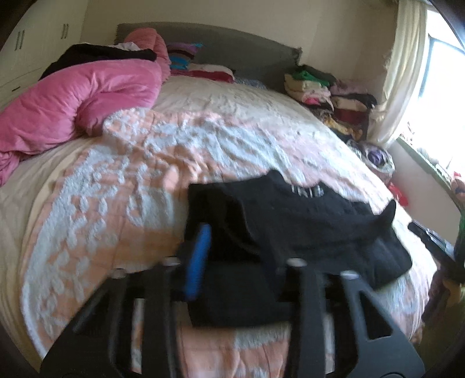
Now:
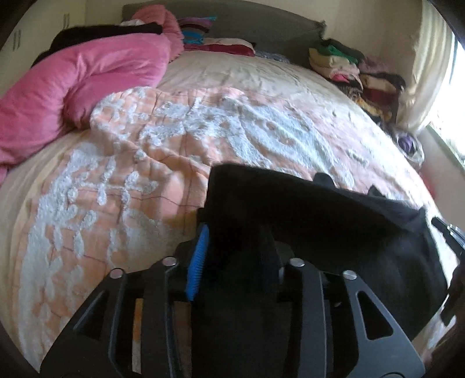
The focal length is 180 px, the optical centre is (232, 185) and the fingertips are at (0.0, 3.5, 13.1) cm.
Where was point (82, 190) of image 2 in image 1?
[105, 174]
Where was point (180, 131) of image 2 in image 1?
[173, 143]
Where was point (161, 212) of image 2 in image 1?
[166, 187]
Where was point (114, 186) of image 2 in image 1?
[129, 172]
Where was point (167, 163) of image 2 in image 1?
[167, 160]
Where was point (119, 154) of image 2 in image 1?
[131, 154]
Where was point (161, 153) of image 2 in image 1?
[161, 155]
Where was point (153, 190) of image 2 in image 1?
[159, 175]
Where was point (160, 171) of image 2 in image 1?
[163, 165]
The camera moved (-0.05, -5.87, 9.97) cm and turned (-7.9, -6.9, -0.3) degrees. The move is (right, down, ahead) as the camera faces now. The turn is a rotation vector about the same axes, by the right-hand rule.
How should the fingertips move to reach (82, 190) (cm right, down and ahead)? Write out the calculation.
Same point in image 1: (105, 174)
Lens distortion: too large to triangulate
Depth ≈ 15.9 cm
Right of the camera ≈ -17.8 cm
Down from the camera ≈ 0.5 cm
From the fingertips = (right, down, depth) - fingertips = (-17.8, 0.5, 15.9) - (0.0, 3.5, 13.1) = (-17.8, -3.0, 2.8) cm
Between the fingers? no
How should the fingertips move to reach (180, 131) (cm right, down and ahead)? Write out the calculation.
Same point in image 1: (173, 143)
Lens distortion: too large to triangulate
Depth ≈ 26.9 cm
Right of the camera ≈ -8.2 cm
Down from the camera ≈ -8.7 cm
From the fingertips = (right, down, depth) - fingertips = (-8.2, -8.7, 26.9) - (0.0, 3.5, 13.1) = (-8.2, -12.2, 13.8) cm
Between the fingers? no
